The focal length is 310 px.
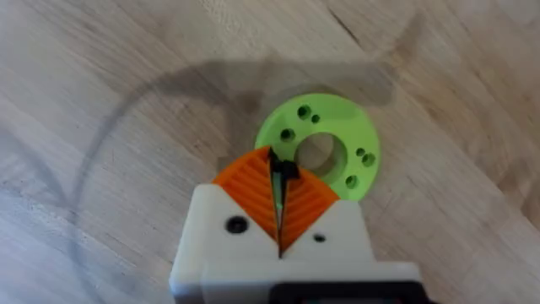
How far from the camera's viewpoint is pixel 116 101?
0.201m

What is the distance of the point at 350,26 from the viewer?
0.215 m

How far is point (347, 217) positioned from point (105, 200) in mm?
162

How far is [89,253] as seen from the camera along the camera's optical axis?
0.712 ft

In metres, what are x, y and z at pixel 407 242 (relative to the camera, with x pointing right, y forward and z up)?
(0.111, 0.254, -0.079)

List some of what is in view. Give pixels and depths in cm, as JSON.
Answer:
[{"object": "bright-green perforated plastic disc", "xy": [325, 152], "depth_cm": 22.1}, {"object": "wooden table", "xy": [100, 93], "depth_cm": 19.9}, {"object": "tiny dark screw", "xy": [287, 171], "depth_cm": 18.5}]

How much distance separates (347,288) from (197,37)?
0.171 meters

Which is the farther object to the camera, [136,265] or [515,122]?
[515,122]

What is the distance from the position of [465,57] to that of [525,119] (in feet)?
0.251

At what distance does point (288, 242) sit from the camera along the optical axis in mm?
143

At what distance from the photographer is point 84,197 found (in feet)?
0.687

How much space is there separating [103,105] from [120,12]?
0.194 feet

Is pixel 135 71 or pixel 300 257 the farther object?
pixel 135 71

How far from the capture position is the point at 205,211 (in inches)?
5.89

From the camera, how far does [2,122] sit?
0.193 m

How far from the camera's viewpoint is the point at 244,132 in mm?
217

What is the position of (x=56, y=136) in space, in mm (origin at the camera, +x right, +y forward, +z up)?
(-140, 200, 7)

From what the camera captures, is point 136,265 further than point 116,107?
Yes
